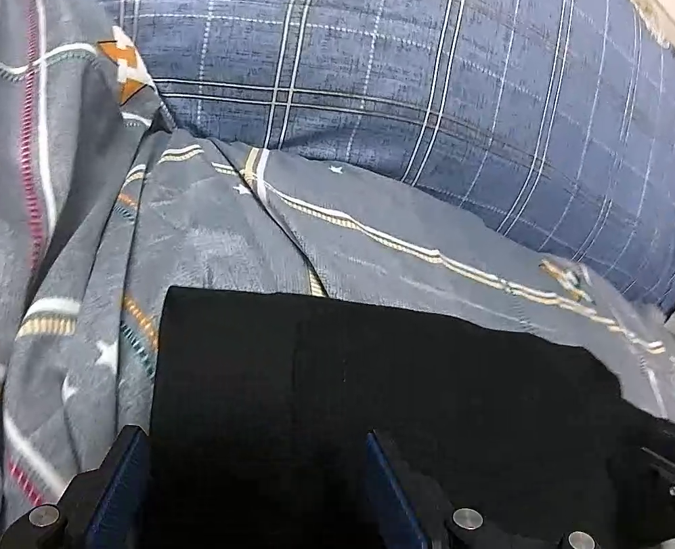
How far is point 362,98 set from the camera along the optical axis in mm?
399

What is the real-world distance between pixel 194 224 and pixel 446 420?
6.94 inches

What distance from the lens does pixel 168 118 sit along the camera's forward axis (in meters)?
0.37

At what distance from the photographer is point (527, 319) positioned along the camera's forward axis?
0.33m

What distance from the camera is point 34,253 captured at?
15.4 centimetres

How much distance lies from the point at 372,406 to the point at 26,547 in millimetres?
137

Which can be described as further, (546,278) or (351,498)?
(546,278)

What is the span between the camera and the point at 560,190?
49.6 cm

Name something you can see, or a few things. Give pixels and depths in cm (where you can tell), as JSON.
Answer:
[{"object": "pants", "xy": [361, 423]}, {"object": "blue plaid pillow", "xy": [428, 43], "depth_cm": 38.9}]

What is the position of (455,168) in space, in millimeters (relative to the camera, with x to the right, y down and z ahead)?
(138, -123, 460)

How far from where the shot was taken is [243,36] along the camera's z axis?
34.5 cm

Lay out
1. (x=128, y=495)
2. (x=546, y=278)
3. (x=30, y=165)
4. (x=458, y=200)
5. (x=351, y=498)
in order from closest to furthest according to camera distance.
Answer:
(x=128, y=495), (x=351, y=498), (x=30, y=165), (x=546, y=278), (x=458, y=200)

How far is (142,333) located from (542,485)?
21.4 cm

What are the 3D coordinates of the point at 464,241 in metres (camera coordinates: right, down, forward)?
(0.122, -0.034, 0.387)

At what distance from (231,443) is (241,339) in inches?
1.69

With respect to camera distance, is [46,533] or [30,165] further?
[30,165]

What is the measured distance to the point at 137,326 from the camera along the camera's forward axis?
0.17m

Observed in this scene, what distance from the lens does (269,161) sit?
0.37 meters
